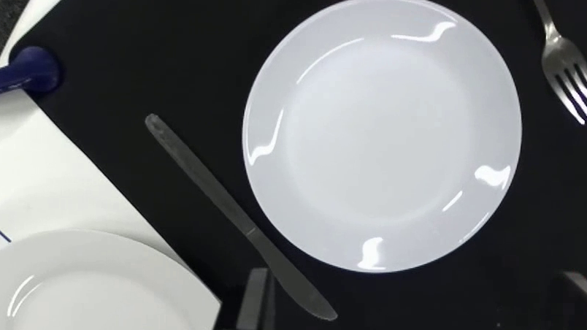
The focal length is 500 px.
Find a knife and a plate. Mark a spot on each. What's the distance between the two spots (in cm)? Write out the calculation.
Knife: pixel (249, 227), depth: about 39.3 cm
Plate: pixel (383, 140), depth: about 36.1 cm
Offset across the image: about 11.9 cm
Depth offset = 39.3 - 36.1 = 3.2 cm
Total distance = sqrt(offset across the image^2 + depth offset^2) = sqrt(11.9^2 + 3.2^2) = 12.3 cm
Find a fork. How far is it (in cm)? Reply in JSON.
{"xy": [553, 41], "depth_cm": 33.2}
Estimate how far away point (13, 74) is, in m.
0.345
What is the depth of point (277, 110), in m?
0.356
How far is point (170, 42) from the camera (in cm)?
34.6
